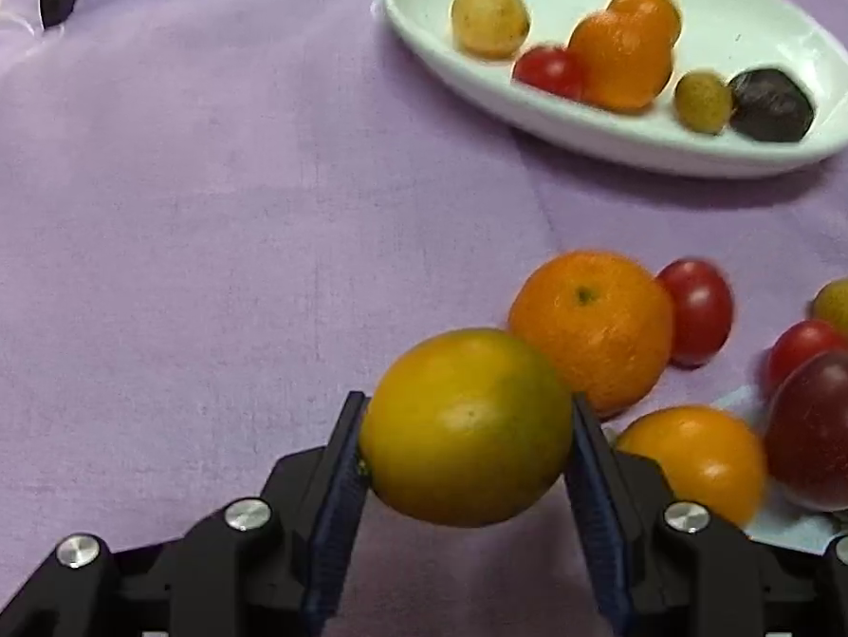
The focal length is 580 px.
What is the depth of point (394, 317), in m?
0.171
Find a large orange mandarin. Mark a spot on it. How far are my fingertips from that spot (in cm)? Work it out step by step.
Where the fingertips would meet: pixel (462, 408), depth ≈ 13.1 cm
Large orange mandarin: pixel (594, 311), depth ≈ 13.7 cm
Forward = object depth - fingertip depth = 13.7 - 13.1 = 0.6 cm
Right of the fingertips ≈ 3.1 cm
Down from the fingertips ≈ -2.1 cm
Straight-line distance = √(forward² + right² + down²) = √(0.6² + 3.1² + (-2.1)²) = 3.8 cm
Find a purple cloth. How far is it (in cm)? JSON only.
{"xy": [109, 260], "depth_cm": 17.3}
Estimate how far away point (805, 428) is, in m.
0.110
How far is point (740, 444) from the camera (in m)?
0.119
